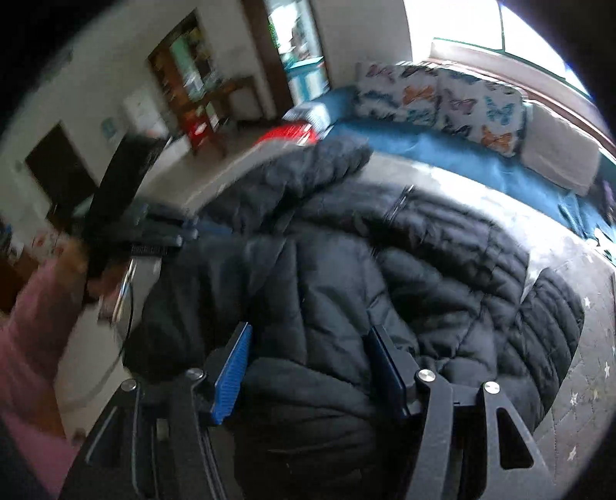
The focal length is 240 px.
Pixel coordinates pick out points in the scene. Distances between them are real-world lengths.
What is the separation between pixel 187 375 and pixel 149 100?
4342 mm

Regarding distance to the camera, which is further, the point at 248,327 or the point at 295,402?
the point at 248,327

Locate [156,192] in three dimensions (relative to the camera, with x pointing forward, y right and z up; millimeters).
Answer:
(2369, -1893, 911)

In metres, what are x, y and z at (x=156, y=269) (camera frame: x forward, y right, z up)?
(0.385, -0.294, -0.006)

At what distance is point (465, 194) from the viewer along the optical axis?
357 millimetres

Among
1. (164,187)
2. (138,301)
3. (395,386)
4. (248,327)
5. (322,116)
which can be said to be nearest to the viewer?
(395,386)

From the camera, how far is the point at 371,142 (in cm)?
127.9

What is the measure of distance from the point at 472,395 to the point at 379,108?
1.989 m

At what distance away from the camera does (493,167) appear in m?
0.967

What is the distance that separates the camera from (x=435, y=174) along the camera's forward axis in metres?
0.409

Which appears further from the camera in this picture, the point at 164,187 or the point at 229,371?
the point at 164,187

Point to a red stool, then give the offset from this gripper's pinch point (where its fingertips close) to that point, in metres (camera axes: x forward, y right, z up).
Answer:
(285, 133), offset (1.114, -0.139, 0.834)

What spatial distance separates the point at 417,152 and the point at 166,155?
12.295ft

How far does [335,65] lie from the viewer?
1.616 metres

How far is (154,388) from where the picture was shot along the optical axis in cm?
6.4

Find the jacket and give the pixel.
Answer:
(424, 269)

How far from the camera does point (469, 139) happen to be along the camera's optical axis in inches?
46.24

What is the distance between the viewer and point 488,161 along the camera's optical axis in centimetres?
100.7

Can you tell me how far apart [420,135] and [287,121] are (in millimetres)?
913
